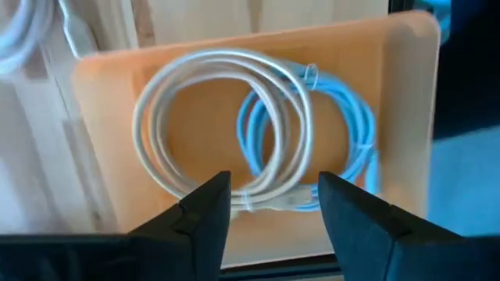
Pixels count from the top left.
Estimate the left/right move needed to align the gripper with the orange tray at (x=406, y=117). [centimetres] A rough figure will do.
right: 12cm
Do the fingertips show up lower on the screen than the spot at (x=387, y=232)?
no
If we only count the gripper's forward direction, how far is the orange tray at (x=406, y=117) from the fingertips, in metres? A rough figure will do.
0.11m
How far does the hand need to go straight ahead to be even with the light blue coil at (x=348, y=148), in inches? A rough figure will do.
6in
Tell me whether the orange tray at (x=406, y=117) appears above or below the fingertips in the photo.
above
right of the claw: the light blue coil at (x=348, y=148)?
yes
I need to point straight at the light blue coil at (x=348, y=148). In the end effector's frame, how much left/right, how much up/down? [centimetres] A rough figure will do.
right: 9cm / down: 4cm
